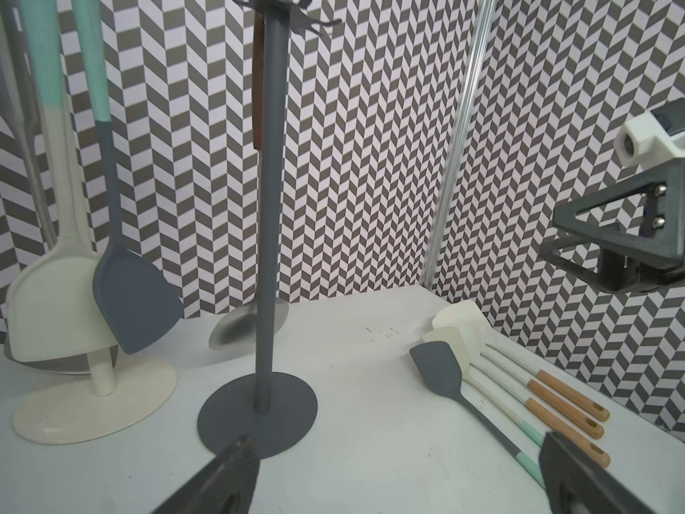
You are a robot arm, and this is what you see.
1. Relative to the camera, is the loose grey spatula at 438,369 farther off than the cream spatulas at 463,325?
no
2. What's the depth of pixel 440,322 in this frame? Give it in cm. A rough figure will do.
57
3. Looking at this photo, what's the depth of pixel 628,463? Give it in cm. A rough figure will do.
33
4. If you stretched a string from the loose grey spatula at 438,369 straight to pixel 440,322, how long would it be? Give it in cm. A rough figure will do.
13
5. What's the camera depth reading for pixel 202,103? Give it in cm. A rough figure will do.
52
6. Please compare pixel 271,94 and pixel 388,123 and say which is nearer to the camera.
pixel 271,94
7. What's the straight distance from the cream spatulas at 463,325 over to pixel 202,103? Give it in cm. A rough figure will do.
61
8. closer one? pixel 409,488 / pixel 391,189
pixel 409,488
